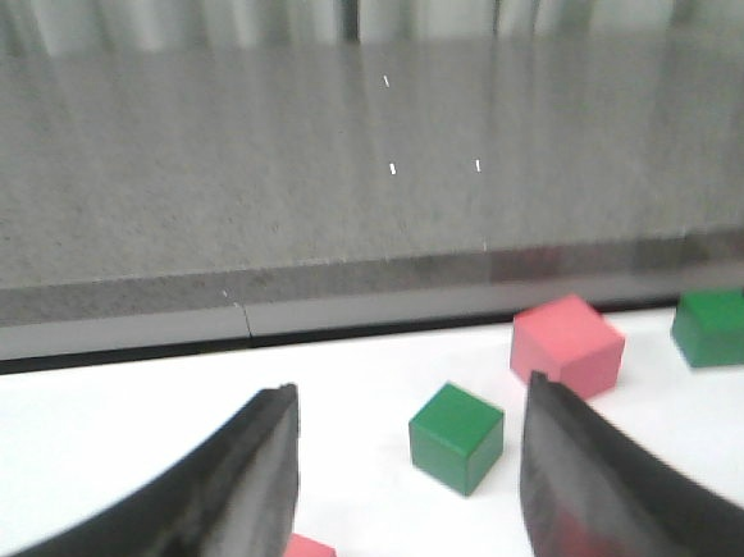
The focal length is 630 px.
Q1. How wide is the green cube at [456, 432] from the gripper's point of view? Roughly is fine. Tell me briefly.
A1. Looks like 7 cm.

